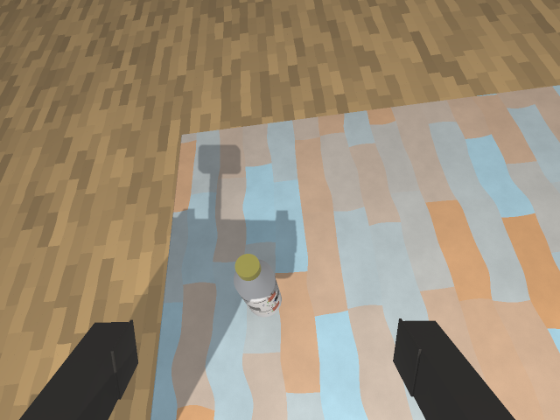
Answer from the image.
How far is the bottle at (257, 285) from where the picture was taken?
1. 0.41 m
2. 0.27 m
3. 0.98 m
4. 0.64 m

1

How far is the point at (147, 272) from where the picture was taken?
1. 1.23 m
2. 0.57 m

1

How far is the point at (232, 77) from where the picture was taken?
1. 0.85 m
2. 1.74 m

2

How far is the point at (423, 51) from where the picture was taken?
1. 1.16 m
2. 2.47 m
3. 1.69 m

3

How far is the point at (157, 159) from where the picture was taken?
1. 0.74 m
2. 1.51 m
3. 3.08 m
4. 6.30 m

2

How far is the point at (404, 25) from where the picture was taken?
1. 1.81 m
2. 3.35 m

1

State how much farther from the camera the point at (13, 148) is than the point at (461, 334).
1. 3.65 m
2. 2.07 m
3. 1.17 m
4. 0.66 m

3

